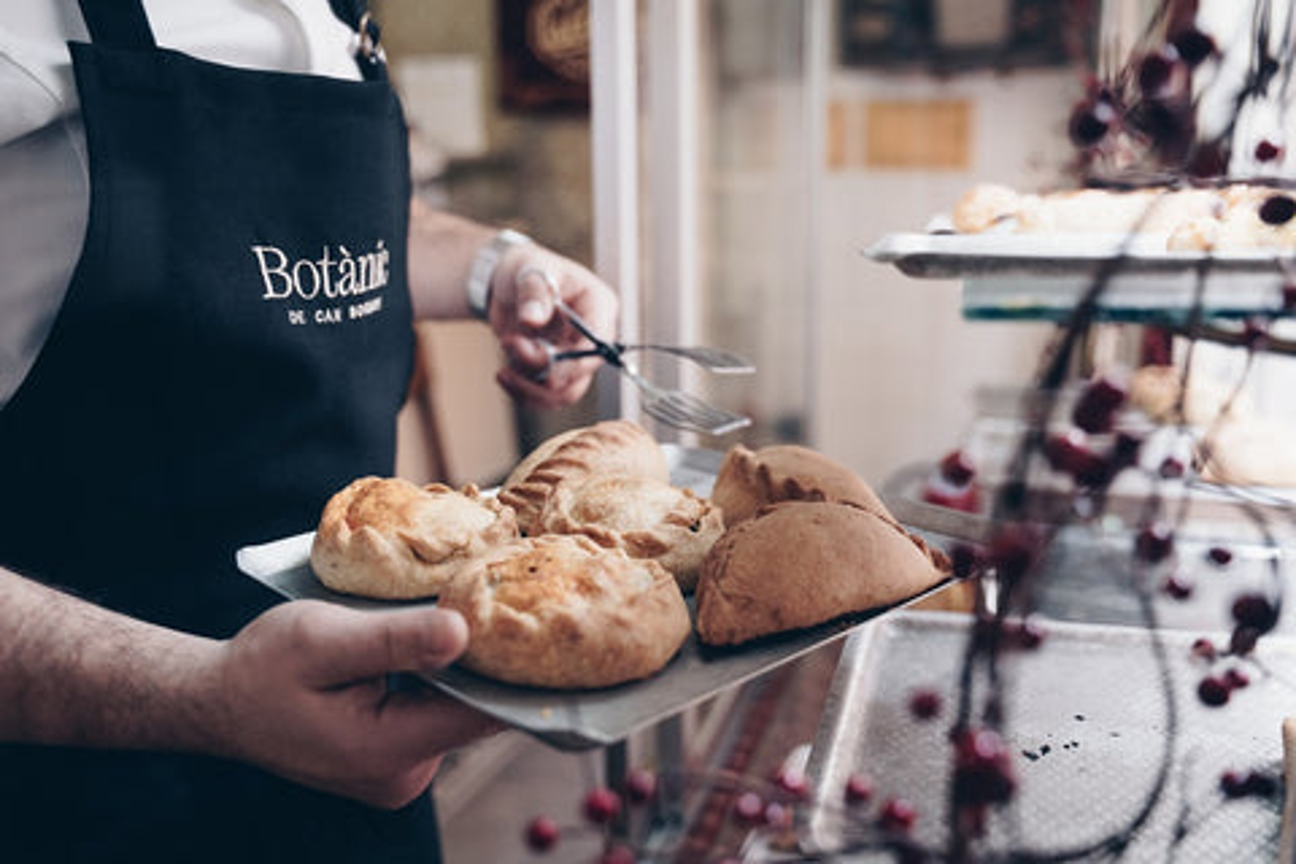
closest between the serving tray at (579, 706) and the metal tongs: the serving tray
the serving tray at (579, 706) long side: 331 mm
the metal tongs width estimate: 46 mm
